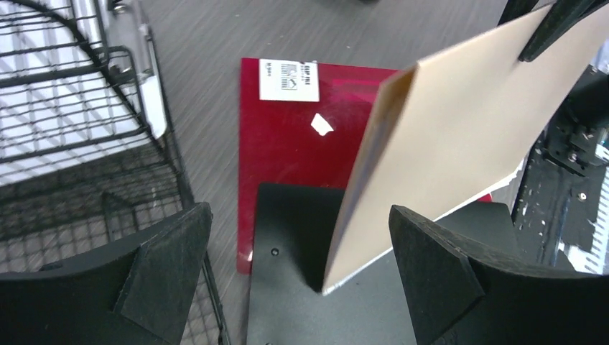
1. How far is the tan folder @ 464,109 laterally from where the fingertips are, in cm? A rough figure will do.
10 cm to the right
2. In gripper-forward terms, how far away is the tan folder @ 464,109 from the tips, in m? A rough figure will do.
0.06 m
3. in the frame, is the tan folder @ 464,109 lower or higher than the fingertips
higher
